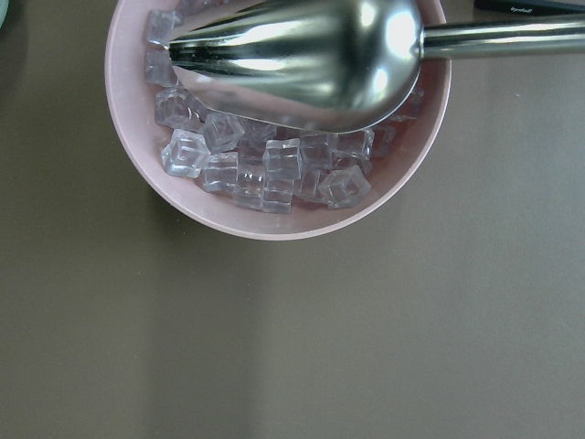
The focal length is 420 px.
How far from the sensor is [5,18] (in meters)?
0.344

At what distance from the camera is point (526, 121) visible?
0.334 m

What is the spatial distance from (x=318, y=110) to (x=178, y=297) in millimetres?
195

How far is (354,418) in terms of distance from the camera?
0.342 meters

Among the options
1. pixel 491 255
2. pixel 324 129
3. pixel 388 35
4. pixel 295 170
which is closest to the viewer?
pixel 388 35

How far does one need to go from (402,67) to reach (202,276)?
218 mm

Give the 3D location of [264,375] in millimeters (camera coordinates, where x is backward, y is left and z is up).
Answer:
(-343, 23, -128)

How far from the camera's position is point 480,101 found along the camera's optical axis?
33.5cm

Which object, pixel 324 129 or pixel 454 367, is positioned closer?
pixel 324 129

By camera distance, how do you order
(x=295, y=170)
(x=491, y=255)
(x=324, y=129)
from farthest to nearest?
(x=491, y=255)
(x=295, y=170)
(x=324, y=129)

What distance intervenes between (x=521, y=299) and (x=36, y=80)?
1.412 ft

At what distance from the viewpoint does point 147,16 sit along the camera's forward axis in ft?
0.869

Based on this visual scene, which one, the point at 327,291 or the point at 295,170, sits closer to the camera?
the point at 295,170

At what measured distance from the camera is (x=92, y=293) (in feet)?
1.135

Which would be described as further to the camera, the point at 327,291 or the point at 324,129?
the point at 327,291

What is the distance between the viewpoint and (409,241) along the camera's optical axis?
33.8 centimetres

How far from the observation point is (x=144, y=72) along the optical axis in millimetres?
278

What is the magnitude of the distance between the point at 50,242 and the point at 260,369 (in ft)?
0.656

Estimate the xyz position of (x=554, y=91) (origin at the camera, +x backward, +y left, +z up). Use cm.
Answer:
(-33.3, -20.6, 10.0)

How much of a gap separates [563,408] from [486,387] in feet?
0.209

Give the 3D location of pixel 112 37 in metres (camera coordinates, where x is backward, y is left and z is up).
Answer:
(-0.246, 0.105, 0.105)

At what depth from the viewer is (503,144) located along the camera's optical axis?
1.098 feet

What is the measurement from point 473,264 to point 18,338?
14.80 inches
